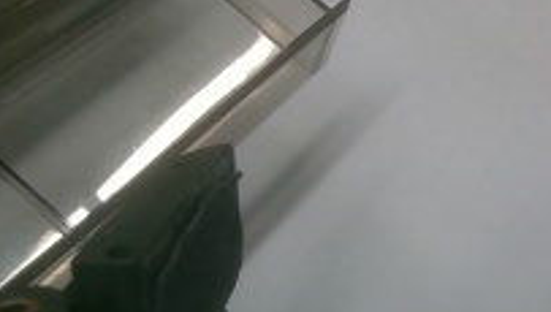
Input: Relative to the camera, is point [438, 158] nearer than point [185, 297]?
(1) Yes
(2) No
Output: (2)
Input: depth of point [299, 104]
(1) 19.6 cm
(2) 39.0 cm
(3) 27.6 cm
Output: (1)
Input: I'd like to know the distance between point [299, 104] and point [389, 44].
(1) 1.5 cm
(2) 0.9 cm
(3) 2.5 cm
(4) 4.3 cm
Output: (4)
Input: Give the depth of point [389, 44] relative to the camera.
(1) 47.9 cm
(2) 31.7 cm
(3) 72.4 cm
(4) 20.9 cm
Output: (4)
Input: How much distance separates the camera from point [389, 99]?
(1) 88.2 cm
(2) 41.9 cm
(3) 19.9 cm
(4) 185.5 cm
Output: (3)
